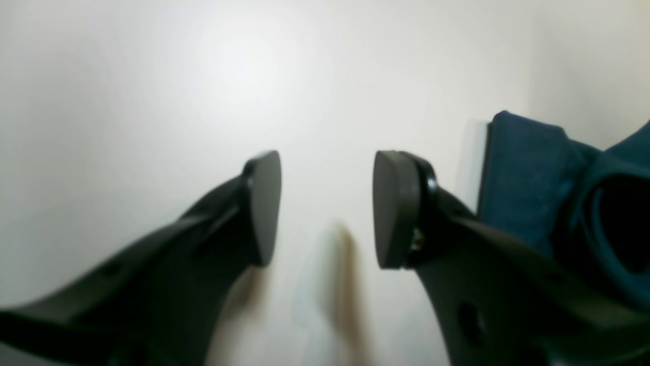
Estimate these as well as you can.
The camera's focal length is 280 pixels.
(1) how far is the spot at pixel (29, 62) from the blue fabric near (523, 178) in real life
Solution: 26.6cm
(2) So how far away from us is the blue fabric near (523, 178) in this picture?
Solution: 17.2cm
(3) For this image, determine the depth of the spot at pixel (343, 316).
Solution: 14.8cm
(4) Which lies at the greater depth: the spot at pixel (106, 164) or the spot at pixel (572, 30)?
Solution: the spot at pixel (572, 30)
(5) The spot at pixel (290, 303) closer than 30cm to the lens?
Solution: yes
(6) Judging by depth only, is the spot at pixel (29, 62) nearer to the viewer than the spot at pixel (482, 99)?
Solution: yes
